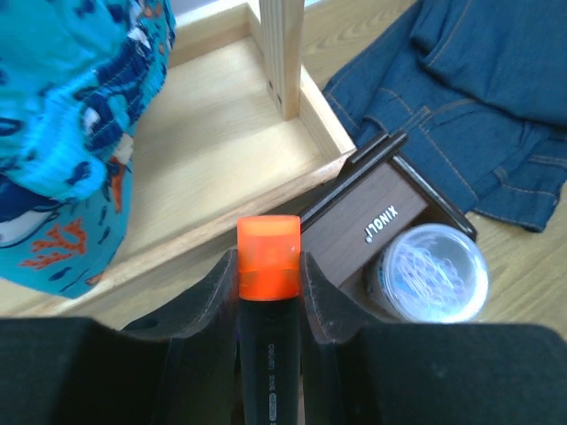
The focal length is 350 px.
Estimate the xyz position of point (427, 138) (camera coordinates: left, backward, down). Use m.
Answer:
(-0.144, -0.351, -0.080)

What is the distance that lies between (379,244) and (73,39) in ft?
0.63

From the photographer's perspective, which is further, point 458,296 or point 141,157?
point 141,157

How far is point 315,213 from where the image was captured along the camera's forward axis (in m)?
0.21

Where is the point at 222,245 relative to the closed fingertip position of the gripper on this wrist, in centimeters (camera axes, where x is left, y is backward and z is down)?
(5.3, -17.8, 0.9)

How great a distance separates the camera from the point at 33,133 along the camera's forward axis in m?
0.15

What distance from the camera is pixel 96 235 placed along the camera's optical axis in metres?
0.25

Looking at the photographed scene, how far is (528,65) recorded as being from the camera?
1.226 feet

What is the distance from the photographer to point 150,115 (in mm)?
381

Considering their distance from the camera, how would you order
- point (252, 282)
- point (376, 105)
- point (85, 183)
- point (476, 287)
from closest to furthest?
1. point (252, 282)
2. point (85, 183)
3. point (476, 287)
4. point (376, 105)

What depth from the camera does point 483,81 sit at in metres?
0.37

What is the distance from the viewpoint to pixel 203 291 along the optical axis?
0.10 meters

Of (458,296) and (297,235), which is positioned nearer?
(297,235)

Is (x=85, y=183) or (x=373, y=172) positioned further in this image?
(x=373, y=172)

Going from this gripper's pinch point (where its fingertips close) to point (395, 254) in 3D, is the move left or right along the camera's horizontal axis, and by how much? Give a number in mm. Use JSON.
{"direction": "right", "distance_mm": 71}

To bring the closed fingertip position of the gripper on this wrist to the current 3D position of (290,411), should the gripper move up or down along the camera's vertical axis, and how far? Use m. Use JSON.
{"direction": "down", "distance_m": 0.064}

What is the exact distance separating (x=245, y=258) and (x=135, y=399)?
90 millimetres

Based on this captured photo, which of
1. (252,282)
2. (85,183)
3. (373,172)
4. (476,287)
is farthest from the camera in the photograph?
(373,172)

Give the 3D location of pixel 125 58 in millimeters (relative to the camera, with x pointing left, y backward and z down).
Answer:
(87, -187, -86)

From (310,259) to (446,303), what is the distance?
11.3 cm

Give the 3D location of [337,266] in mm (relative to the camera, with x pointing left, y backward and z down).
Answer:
(-31, -210, 30)

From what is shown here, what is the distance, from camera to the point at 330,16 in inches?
16.84

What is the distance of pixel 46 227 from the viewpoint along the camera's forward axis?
200 millimetres

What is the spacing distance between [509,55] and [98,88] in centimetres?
41.5

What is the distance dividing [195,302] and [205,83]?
35.5 centimetres

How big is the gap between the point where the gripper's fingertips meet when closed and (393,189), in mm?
112

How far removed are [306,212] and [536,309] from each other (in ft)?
0.90
